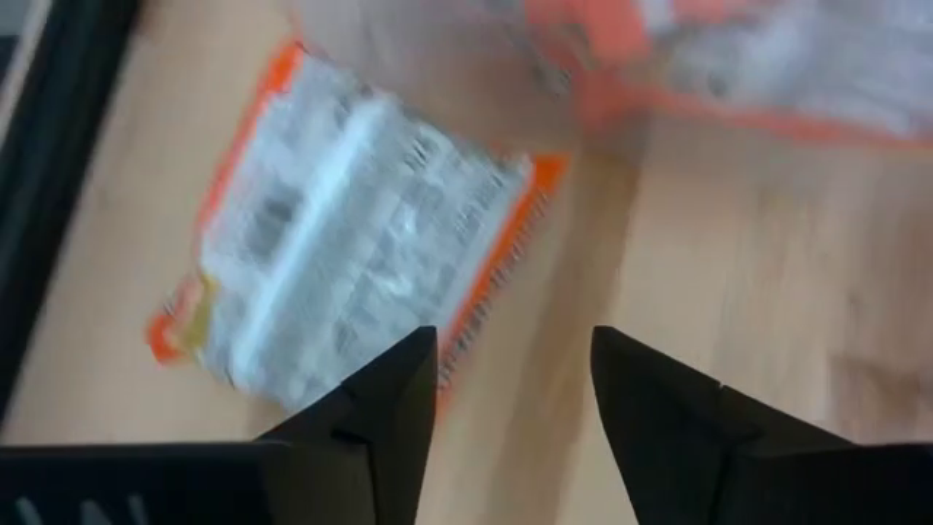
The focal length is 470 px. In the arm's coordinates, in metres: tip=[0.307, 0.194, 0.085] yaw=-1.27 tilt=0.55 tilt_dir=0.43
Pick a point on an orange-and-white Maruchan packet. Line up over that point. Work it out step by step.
Orange-and-white Maruchan packet: at (368, 220)
Going straight down, the gripper lands at: (513, 355)
Gap right in the image ~ -0.049 m
Gap up in the image ~ 0.044 m
Image right, in the arm's axes = (cos(yaw), sin(yaw)) = (cos(-1.27), sin(-1.27)) = (0.296, -0.955)
Image up, in the arm's axes = (-sin(yaw), cos(yaw)) = (0.955, 0.296)
Move = gap right * image right + gap up * image up = -0.049 * (0.296, -0.955) + 0.044 * (0.955, 0.296) = (0.028, 0.060) m
Target = tip + move = (0.307, 0.194) + (0.028, 0.060) = (0.335, 0.254) m
Distance to move = sqrt(0.028**2 + 0.060**2) = 0.066 m
Already lined up (within 0.02 m)? 0.066 >= 0.02, so no
